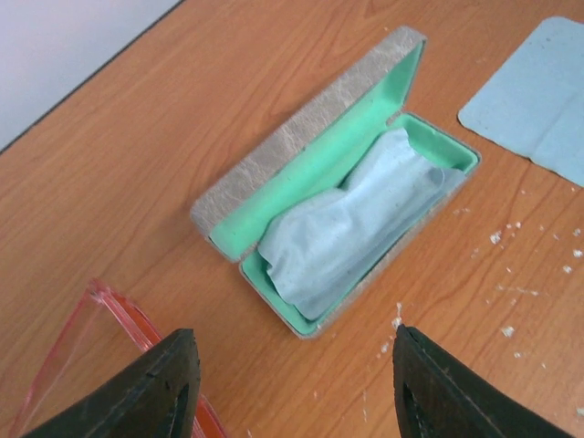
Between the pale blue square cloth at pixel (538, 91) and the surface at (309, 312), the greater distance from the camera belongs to the pale blue square cloth at pixel (538, 91).
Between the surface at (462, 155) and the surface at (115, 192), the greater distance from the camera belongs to the surface at (115, 192).
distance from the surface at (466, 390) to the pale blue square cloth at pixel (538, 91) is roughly 28.0 cm
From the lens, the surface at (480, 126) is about 25.4 cm away.
